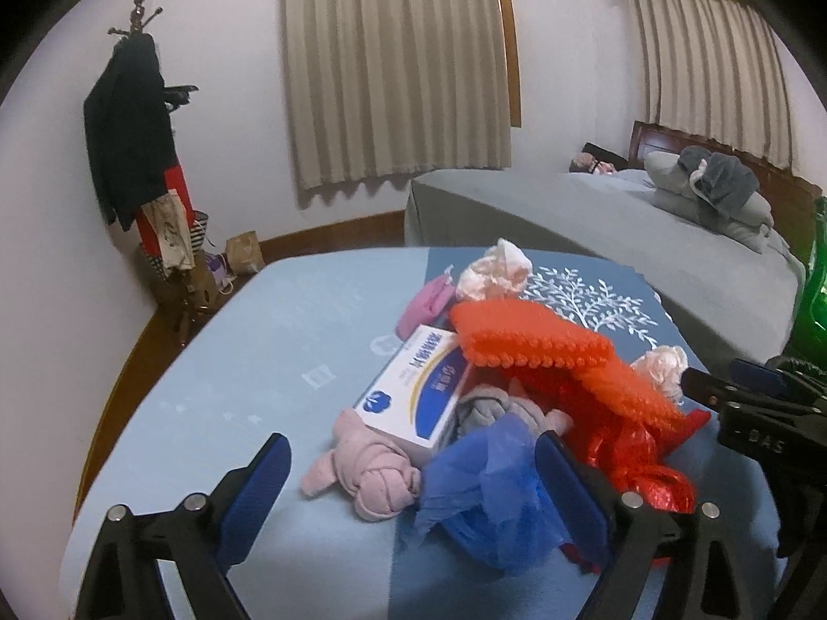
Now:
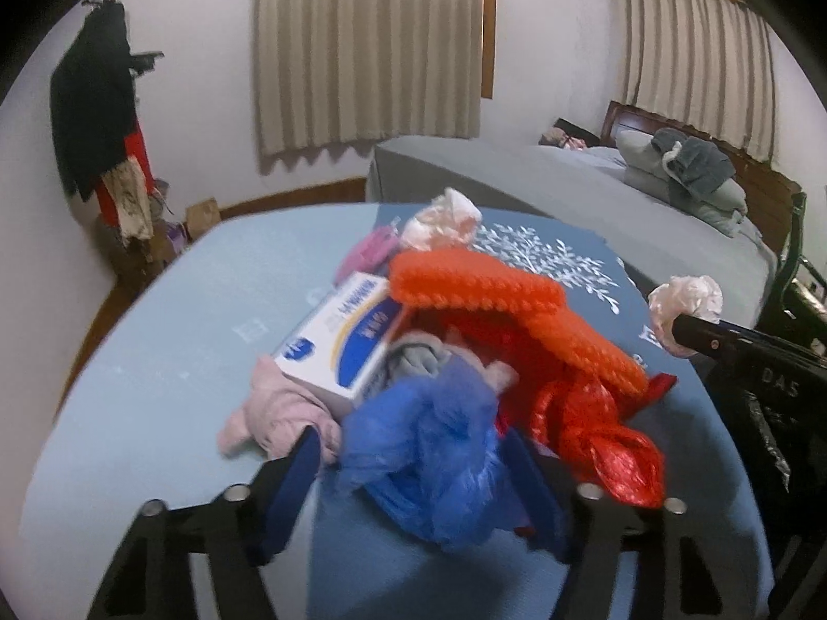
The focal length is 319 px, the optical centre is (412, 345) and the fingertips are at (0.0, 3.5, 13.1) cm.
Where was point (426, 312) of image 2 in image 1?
[494, 368]
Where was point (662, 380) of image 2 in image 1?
[698, 415]
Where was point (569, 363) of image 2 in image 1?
[618, 414]
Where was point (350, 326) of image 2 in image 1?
[422, 380]
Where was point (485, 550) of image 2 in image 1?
[542, 574]
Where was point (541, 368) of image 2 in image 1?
[594, 416]
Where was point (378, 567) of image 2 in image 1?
[449, 593]
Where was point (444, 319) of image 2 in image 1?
[508, 373]
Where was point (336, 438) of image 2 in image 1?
[417, 482]
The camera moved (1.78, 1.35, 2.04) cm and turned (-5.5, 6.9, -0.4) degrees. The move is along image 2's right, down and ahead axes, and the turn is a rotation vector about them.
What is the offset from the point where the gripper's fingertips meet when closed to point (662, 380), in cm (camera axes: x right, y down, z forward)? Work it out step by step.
Match in image 1: (698, 415)
Lens distortion: too large to triangulate
Estimated depth ≈ 17.4 cm
Right of the camera ≈ 17.8 cm
Down from the camera ≈ 2.5 cm
From the fingertips = (right, down, depth) - fingertips = (17.8, 2.5, 17.4) - (0.0, 3.5, 13.1) = (17.8, -1.0, 4.3) cm
Would closing now pinch that exact spot? no
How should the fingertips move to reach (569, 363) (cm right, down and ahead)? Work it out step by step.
Match in image 1: (618, 414)
Lens distortion: too large to triangulate
Estimated depth ≈ 12.5 cm
Right of the camera ≈ 6.7 cm
Down from the camera ≈ 0.8 cm
From the fingertips = (right, down, depth) - fingertips = (6.7, 0.8, 12.5) - (0.0, 3.5, 13.1) = (6.7, -2.7, -0.6) cm
Would closing now pinch that exact spot? no
